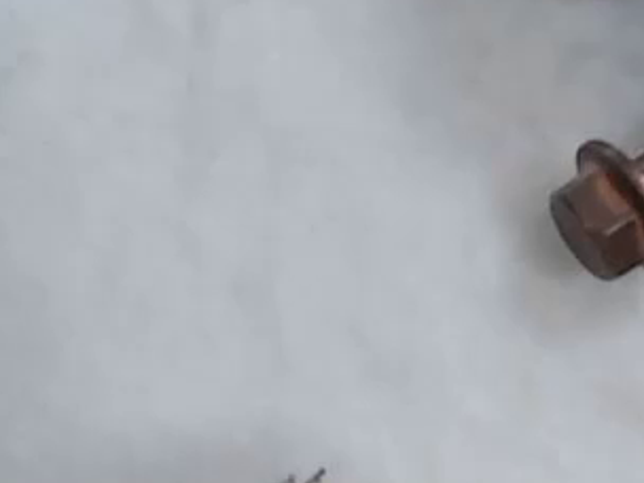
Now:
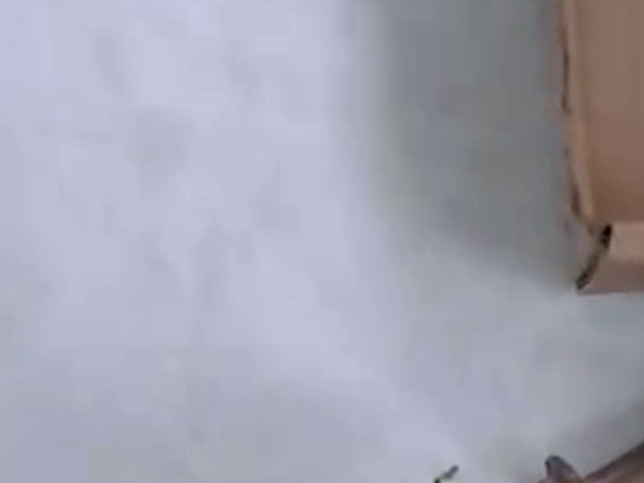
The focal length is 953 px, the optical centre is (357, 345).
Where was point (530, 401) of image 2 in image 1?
[560, 119]
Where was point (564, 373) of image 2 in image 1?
[597, 86]
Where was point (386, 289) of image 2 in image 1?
[393, 16]
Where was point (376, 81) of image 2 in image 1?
out of view
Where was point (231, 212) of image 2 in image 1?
out of view
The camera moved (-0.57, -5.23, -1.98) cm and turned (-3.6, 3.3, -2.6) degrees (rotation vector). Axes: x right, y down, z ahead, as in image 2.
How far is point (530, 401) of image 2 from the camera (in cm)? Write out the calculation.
Same point in image 1: (560, 119)
Lens distortion: small
With the camera's turn undone = (560, 119) rotated by (3.6, -3.3, 2.6) degrees = (518, 66)
Shift in y = 66 - 401 = -335 px
Pixels from centre = 66 - 345 = -279 px
Depth = (focal length * move down - pixels from centre * move ahead) / shift = (953 * (-5.23) - (-279) * (-1.98)) / (-335) = (-4984.19 - 552.42) / (-335) = -5536.61 / (-335) = 16.5 cm
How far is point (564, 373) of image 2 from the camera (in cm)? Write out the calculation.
Same point in image 1: (597, 86)
Lens distortion: small
With the camera's turn undone = (597, 86) rotated by (3.6, -3.3, 2.6) degrees = (556, 34)
Shift in y = 34 - 373 = -339 px
Pixels from centre = 34 - 345 = -311 px
Depth = (focal length * move down - pixels from centre * move ahead) / shift = (953 * (-5.23) - (-311) * (-1.98)) / (-339) = (-4984.19 - 615.78) / (-339) = -5599.97 / (-339) = 16.5 cm
